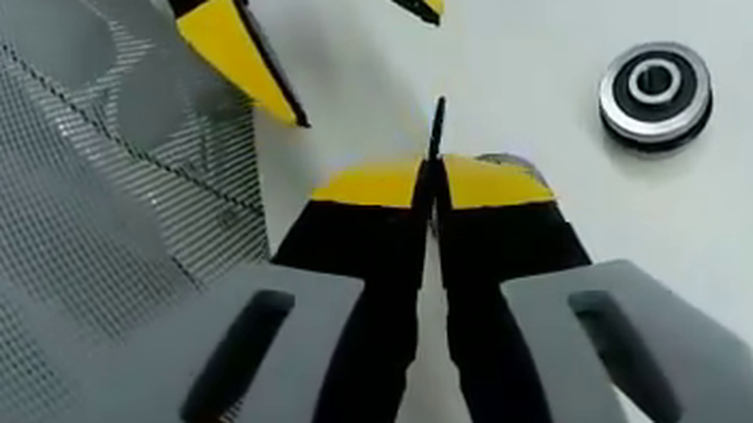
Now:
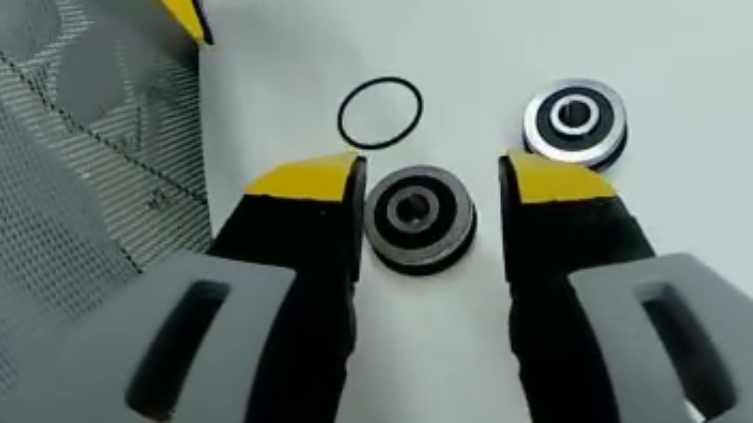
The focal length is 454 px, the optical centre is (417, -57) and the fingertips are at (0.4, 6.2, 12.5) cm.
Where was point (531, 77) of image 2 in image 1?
[599, 50]
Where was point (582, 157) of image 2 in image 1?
[664, 128]
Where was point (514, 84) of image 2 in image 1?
[584, 58]
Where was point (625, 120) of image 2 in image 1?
[709, 83]
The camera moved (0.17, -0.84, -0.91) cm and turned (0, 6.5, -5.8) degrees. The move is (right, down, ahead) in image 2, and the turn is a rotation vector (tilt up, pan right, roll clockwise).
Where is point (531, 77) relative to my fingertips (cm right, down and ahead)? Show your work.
Same point in image 1: (599, 50)
Lens distortion: too large to triangulate
Depth by eye ≈ 20.8 cm
Right of the camera ≈ 5.5 cm
Down from the camera ≈ 6.5 cm
Offset = (right, down, depth) - fingertips = (5.5, 6.5, 20.8) - (0.4, 6.2, 12.5) = (5.1, 0.3, 8.3) cm
Between the fingers? no
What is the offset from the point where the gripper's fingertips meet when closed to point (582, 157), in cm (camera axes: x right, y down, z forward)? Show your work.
Same point in image 1: (664, 128)
Lens distortion: too large to triangulate
Depth by eye ≈ 14.8 cm
Right of the camera ≈ 6.2 cm
Down from the camera ≈ 8.0 cm
Offset = (right, down, depth) - fingertips = (6.2, 8.0, 14.8) - (0.4, 6.2, 12.5) = (5.8, 1.8, 2.3) cm
Between the fingers? no
